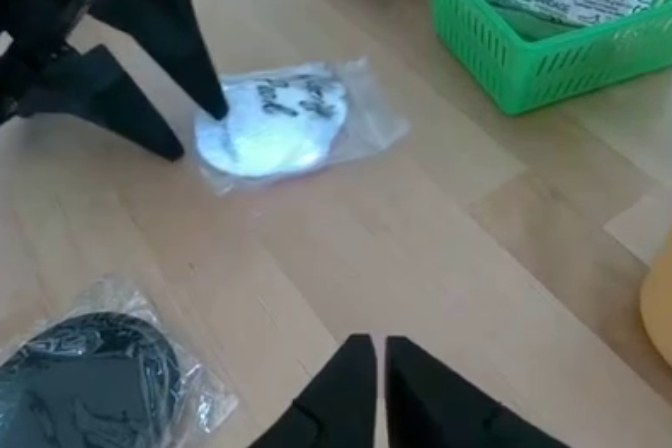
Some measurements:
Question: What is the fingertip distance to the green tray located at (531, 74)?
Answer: 22.6 centimetres

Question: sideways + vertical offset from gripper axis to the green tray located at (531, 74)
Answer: right 9.1 centimetres, up 5.0 centimetres

